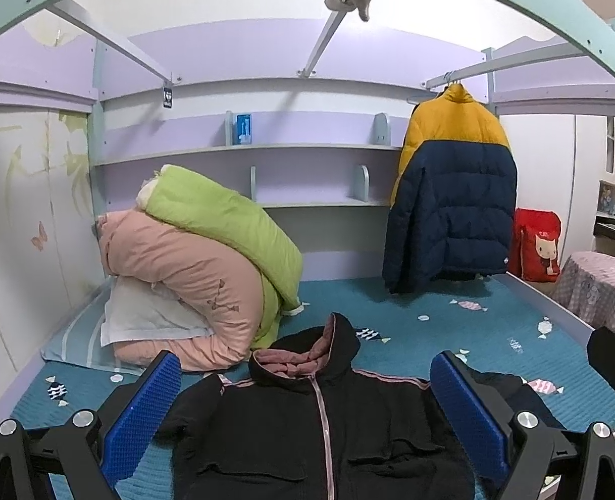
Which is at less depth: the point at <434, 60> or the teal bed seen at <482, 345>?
the teal bed seen at <482, 345>

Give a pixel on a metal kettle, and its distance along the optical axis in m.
not in frame

